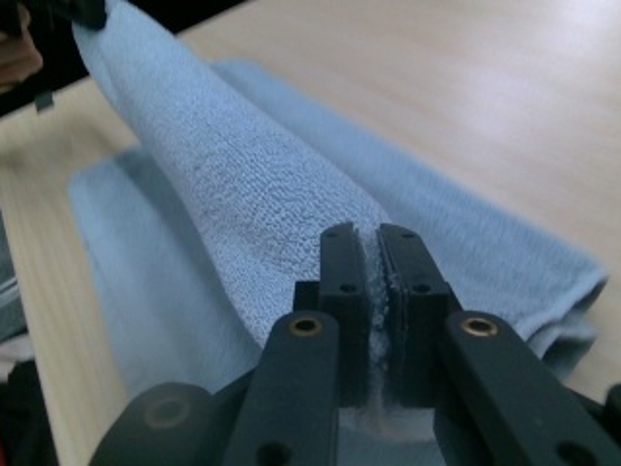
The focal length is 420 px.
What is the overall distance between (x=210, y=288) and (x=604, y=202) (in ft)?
0.786

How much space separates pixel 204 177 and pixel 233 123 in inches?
1.12

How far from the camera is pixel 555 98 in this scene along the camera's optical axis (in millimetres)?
312

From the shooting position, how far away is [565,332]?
7.45 inches

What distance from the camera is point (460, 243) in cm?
23.7

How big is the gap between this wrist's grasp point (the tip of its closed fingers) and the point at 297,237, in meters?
0.047

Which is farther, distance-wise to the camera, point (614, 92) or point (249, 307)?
point (614, 92)

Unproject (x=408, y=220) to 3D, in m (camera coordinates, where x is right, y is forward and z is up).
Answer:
(0.061, 0.258, 0.008)

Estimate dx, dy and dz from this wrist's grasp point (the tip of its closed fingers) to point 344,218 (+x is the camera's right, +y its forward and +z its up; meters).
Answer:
(-0.002, 0.039, 0.012)

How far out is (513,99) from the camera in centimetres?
32.3

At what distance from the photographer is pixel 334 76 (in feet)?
1.334

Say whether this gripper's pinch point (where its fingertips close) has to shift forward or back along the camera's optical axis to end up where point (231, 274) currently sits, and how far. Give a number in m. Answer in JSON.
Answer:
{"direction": "forward", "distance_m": 0.056}

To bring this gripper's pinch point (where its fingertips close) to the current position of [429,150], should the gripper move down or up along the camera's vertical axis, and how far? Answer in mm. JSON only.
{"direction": "up", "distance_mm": 67}

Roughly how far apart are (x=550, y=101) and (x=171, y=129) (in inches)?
10.80

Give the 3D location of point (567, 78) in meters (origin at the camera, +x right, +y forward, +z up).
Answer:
(0.205, 0.325, 0.123)

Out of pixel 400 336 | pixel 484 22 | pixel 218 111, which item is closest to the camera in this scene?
pixel 400 336

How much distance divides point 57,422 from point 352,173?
0.754ft

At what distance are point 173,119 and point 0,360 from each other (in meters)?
0.286

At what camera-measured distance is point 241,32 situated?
53.7cm

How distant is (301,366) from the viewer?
6.1 cm

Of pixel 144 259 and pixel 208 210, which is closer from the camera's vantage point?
pixel 208 210

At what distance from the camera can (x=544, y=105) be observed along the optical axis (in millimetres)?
310

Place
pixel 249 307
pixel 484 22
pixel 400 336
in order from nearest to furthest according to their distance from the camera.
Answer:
1. pixel 400 336
2. pixel 249 307
3. pixel 484 22

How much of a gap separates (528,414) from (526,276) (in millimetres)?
184

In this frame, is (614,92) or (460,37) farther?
(460,37)

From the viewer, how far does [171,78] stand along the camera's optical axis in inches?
8.81

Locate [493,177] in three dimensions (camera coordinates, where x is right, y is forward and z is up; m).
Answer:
(0.121, 0.273, 0.036)
